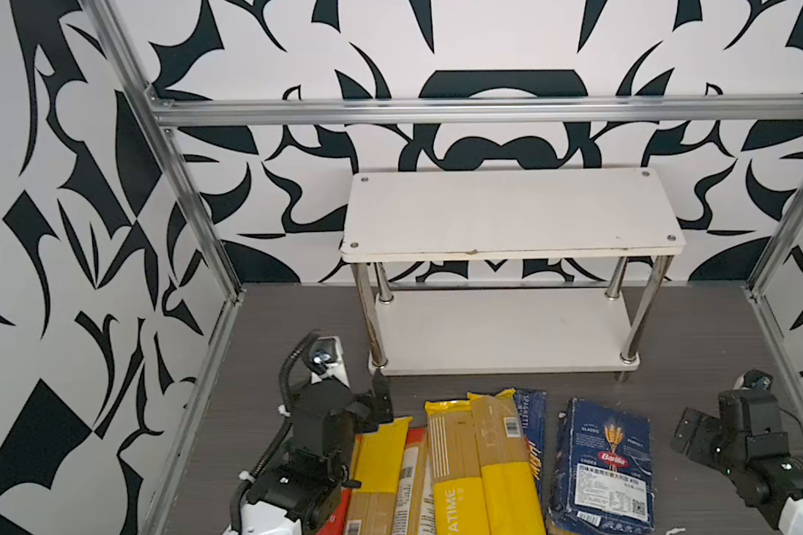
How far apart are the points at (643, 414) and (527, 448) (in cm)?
20.5
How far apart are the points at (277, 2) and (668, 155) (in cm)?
70.5
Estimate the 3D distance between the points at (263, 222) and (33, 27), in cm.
45.5
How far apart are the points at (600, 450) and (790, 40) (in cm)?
71.7
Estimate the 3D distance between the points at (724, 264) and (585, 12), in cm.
64.4
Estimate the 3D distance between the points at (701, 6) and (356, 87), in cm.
55.8
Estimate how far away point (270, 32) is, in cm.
86.7
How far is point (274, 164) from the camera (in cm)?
104.8
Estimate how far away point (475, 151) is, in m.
1.038
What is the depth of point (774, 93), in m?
0.949
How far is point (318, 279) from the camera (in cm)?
127.2
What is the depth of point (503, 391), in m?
1.008
